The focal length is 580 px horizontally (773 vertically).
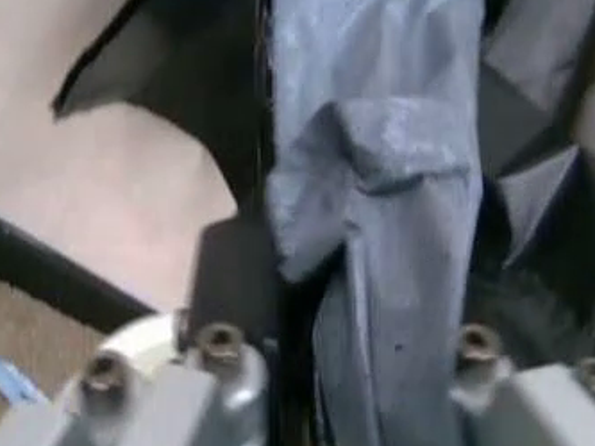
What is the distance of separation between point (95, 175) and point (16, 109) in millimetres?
80

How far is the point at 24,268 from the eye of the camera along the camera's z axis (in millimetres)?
529

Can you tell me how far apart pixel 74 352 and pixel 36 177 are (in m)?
0.159

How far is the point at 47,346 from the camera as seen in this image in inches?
21.65

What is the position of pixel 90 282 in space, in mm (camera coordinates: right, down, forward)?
(-206, 45, 568)

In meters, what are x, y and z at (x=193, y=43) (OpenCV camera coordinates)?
(-0.069, -0.089, 0.381)

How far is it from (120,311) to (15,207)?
0.489 feet

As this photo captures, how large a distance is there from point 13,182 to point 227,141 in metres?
0.183

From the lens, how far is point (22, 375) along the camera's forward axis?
1.694ft

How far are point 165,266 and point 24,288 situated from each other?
0.445 feet

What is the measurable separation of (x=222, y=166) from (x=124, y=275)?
0.156m

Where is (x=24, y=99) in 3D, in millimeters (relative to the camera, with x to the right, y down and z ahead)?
(-206, -70, 426)

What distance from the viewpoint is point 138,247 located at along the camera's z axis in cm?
55.8

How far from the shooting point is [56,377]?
54.5 centimetres

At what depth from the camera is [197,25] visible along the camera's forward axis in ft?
1.201

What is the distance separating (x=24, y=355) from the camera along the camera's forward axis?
1.726 feet

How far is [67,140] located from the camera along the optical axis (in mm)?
459

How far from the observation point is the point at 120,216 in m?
0.527
